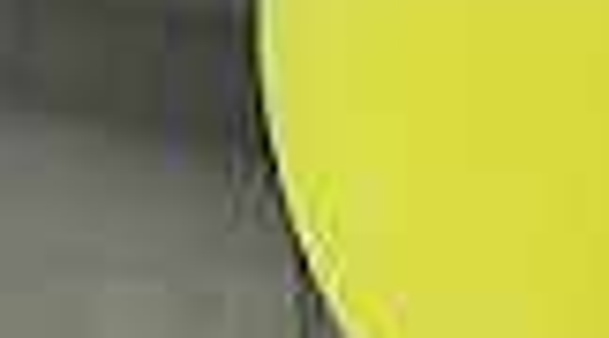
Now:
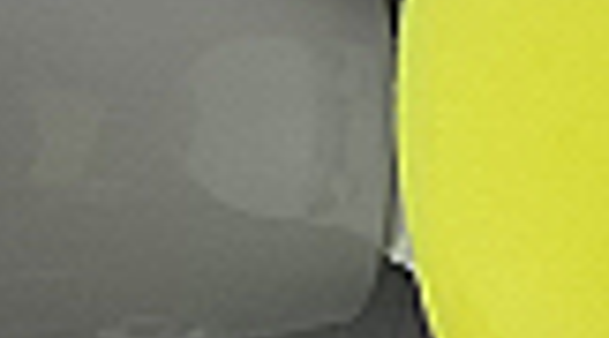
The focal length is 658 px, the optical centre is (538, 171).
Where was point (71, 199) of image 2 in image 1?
out of view
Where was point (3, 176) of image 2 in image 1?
out of view
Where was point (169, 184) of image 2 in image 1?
out of view
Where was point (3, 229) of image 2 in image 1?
out of view
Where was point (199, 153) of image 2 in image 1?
out of view
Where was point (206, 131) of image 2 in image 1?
out of view
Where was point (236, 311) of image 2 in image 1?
out of view
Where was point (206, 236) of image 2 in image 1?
out of view
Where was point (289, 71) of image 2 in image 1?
out of view
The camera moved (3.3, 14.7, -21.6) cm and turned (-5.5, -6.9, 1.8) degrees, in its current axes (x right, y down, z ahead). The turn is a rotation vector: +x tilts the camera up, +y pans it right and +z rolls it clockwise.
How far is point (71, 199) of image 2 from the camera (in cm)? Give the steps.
In image 1: out of view, so can't triangulate
Depth ~ 45.0 cm
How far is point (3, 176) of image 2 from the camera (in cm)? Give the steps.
In image 1: out of view, so can't triangulate
Depth ~ 42.3 cm
